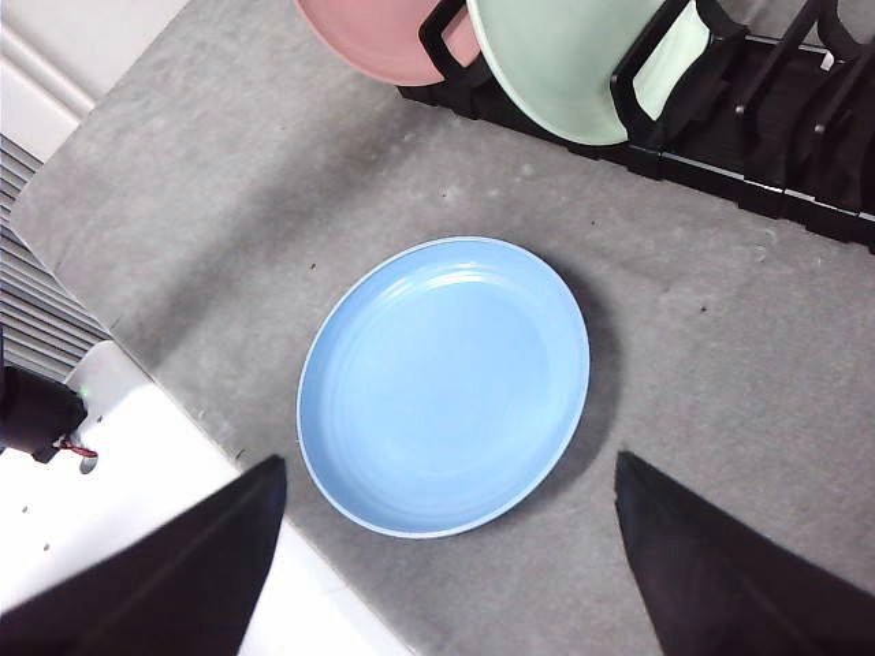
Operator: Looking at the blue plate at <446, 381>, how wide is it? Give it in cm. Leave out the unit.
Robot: 19.7
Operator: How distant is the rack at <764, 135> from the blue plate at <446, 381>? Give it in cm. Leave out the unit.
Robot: 23.9
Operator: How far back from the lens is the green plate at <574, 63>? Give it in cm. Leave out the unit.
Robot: 39.4
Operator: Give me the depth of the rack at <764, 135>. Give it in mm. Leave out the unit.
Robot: 360
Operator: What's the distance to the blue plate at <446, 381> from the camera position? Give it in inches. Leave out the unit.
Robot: 15.7
